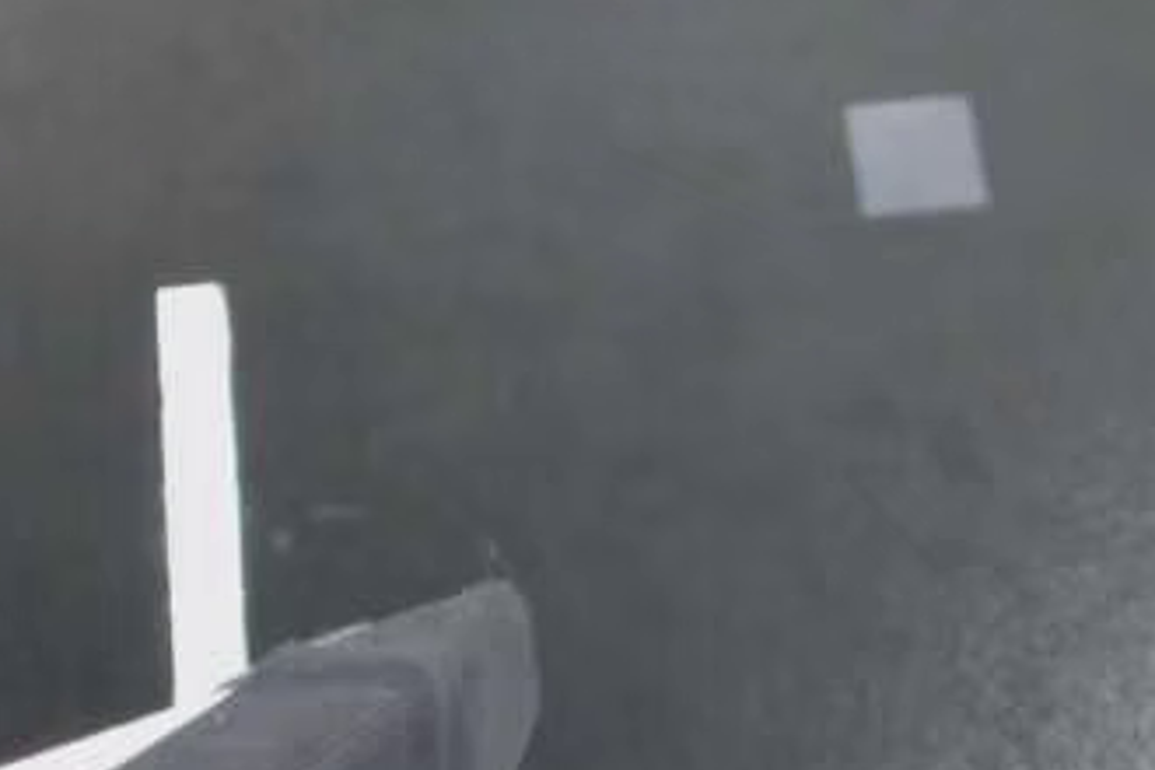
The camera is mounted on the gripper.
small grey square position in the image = (x=911, y=159)
